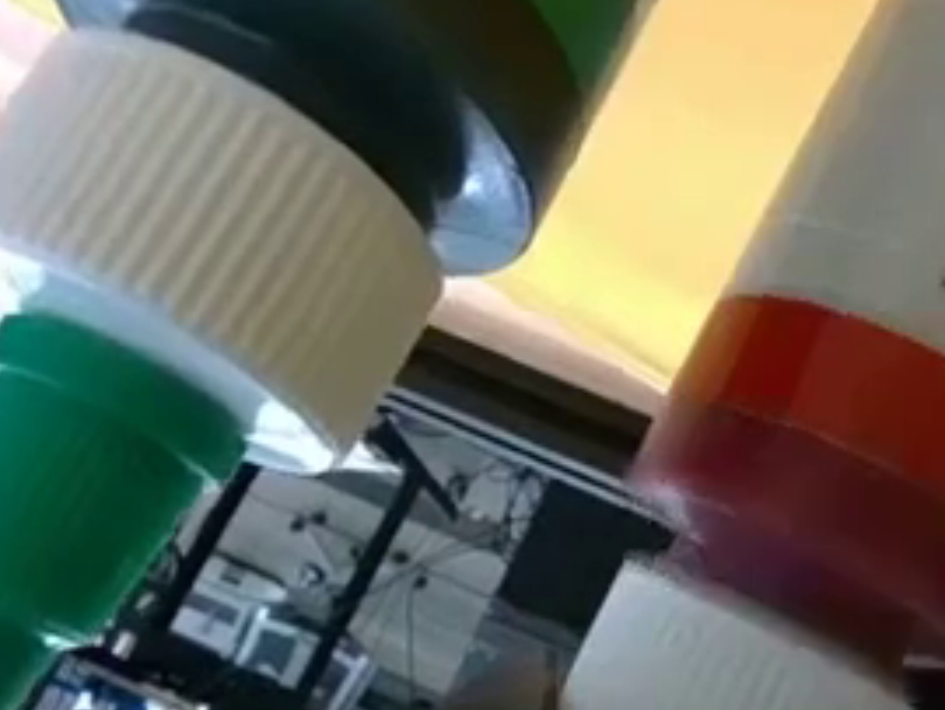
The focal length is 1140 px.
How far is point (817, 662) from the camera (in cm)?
8.6
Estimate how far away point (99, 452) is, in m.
0.062
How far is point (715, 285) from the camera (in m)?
0.227
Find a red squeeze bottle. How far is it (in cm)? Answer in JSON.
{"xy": [929, 323], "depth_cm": 8.6}
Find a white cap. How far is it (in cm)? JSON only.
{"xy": [159, 211], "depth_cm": 5.7}
